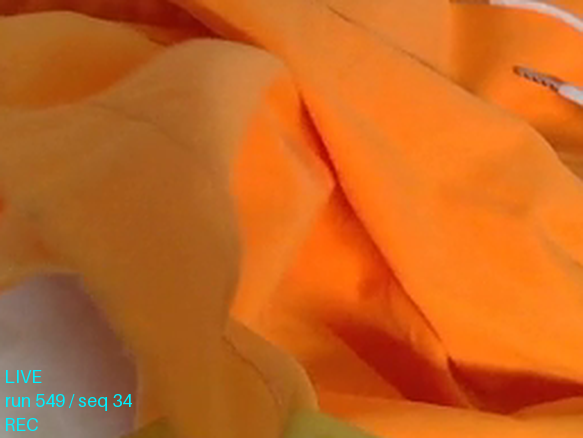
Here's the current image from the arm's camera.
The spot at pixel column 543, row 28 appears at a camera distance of 387 mm.
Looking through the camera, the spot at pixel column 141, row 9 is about 289 mm away.
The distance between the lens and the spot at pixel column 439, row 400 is 300 mm.
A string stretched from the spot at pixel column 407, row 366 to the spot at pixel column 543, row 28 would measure 172 mm.
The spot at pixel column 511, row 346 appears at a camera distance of 304 mm.
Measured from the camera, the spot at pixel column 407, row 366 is 302 mm away.
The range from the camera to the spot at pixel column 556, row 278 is 300 mm.
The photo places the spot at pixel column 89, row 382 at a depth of 299 mm.
